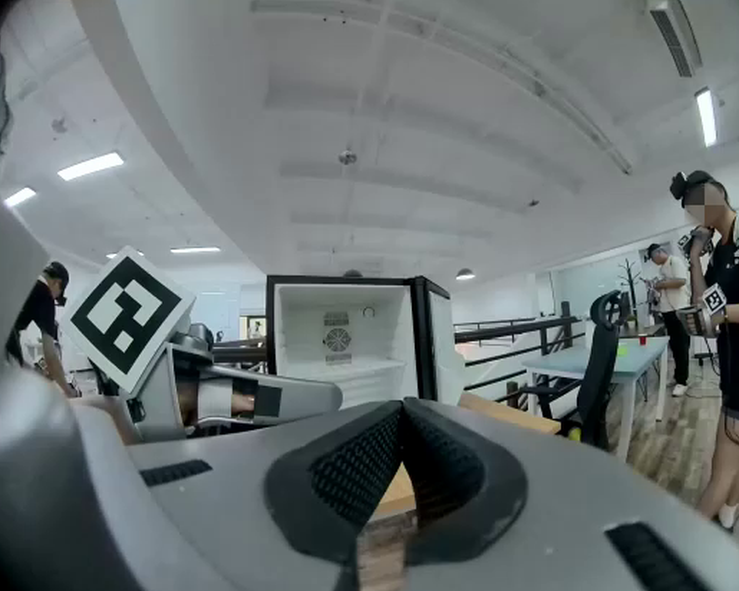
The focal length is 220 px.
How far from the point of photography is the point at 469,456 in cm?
5.8

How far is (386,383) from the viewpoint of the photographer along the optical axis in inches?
30.27

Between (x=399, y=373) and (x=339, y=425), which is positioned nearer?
(x=339, y=425)

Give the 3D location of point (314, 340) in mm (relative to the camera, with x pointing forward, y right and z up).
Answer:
(735, -187, -153)

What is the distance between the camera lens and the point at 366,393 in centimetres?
74.8

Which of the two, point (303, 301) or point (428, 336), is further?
point (303, 301)

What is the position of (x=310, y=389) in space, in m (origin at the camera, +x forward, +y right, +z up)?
(0.190, -0.055, -0.085)

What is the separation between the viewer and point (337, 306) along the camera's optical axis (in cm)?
77.6

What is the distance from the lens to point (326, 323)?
29.76 inches

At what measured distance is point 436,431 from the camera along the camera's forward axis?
3.09 inches

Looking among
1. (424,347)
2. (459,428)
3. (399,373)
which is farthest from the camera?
(399,373)

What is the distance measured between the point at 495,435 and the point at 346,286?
1.765ft

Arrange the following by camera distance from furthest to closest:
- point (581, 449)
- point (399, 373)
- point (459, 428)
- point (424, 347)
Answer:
1. point (399, 373)
2. point (424, 347)
3. point (459, 428)
4. point (581, 449)

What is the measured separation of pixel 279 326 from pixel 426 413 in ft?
1.691

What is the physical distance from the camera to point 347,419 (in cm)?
8.5

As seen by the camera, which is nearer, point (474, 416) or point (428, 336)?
point (474, 416)

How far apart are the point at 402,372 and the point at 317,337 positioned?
0.307 meters

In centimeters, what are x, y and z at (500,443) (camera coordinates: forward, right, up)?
(5.7, 4.3, -5.2)

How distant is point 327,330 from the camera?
75.2cm

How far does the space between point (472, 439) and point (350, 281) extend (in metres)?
0.541

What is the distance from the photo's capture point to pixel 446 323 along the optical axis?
0.790 meters

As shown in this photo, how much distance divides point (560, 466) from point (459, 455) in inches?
1.35

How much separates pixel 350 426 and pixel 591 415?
43.60 inches
